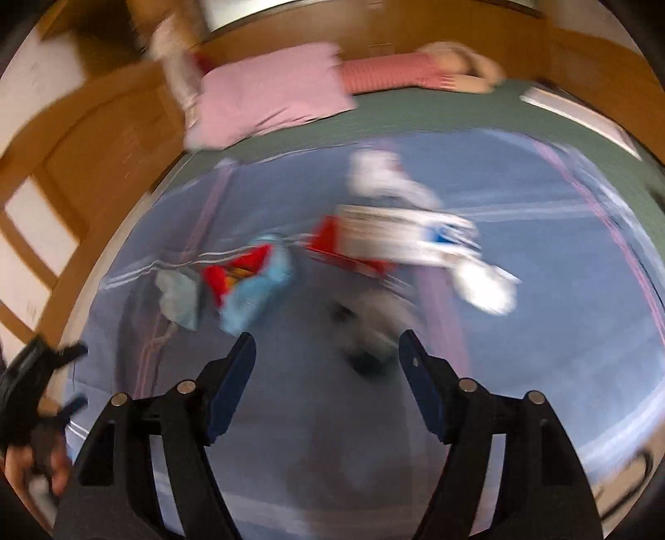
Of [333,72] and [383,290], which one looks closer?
[383,290]

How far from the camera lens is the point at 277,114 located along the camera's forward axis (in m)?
0.630

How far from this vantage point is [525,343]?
173 millimetres

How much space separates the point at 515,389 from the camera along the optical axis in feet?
0.500

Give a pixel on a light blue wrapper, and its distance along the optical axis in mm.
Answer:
(258, 291), 255 mm

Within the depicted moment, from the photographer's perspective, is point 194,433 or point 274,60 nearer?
point 194,433

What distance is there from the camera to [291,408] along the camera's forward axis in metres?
0.195

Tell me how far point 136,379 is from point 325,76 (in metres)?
0.914

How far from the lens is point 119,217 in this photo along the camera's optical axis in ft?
1.688

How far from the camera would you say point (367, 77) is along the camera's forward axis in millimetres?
712

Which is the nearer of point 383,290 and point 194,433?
point 194,433

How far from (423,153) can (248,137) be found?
54.5cm

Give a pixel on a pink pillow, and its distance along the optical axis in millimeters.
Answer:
(270, 92), 637 millimeters

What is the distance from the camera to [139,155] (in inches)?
22.77

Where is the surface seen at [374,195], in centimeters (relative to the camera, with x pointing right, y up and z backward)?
(6.2, 10.2, -33.8)

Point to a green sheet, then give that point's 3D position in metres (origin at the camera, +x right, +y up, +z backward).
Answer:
[416, 116], at (0.218, 0.384, -0.533)

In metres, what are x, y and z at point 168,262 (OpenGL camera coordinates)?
(-0.265, 0.013, -0.362)

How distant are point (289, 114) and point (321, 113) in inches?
3.65

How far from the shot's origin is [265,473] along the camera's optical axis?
15.8 cm

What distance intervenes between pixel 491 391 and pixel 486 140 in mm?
463
